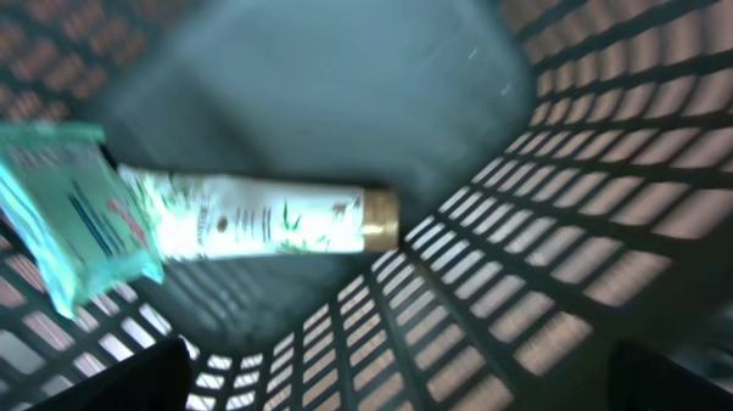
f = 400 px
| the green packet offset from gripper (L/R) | 0.205 m left. |
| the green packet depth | 0.249 m. |
